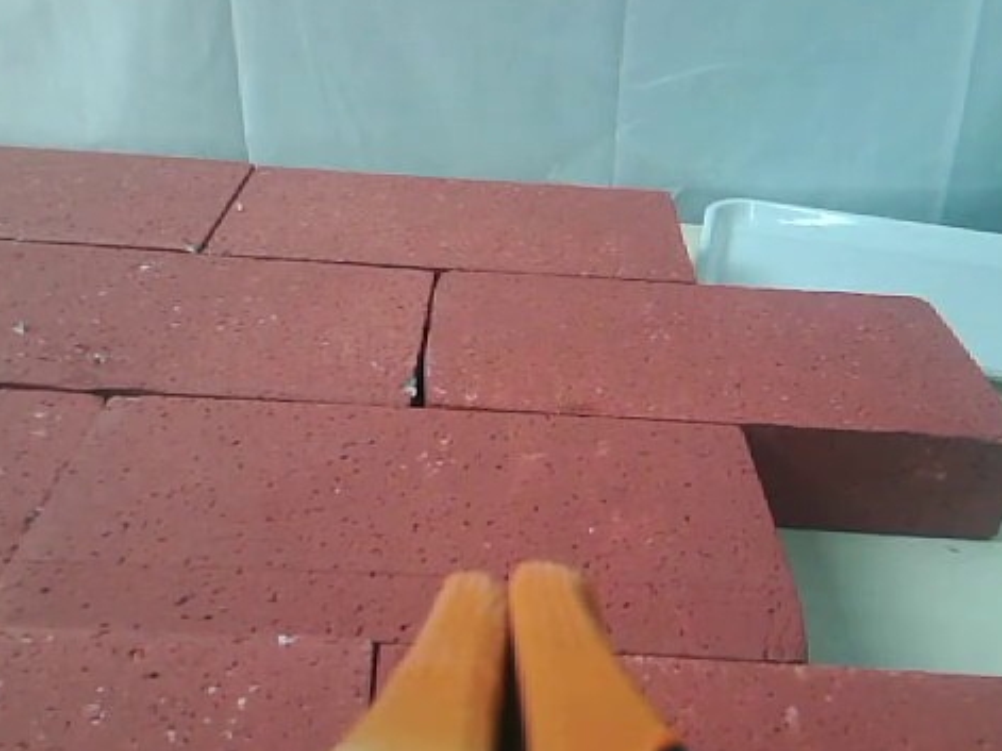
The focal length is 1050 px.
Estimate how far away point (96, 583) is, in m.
0.307
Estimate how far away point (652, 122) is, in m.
0.707
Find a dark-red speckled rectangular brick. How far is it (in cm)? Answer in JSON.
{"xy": [215, 515], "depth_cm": 33.6}
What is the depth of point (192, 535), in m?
0.327
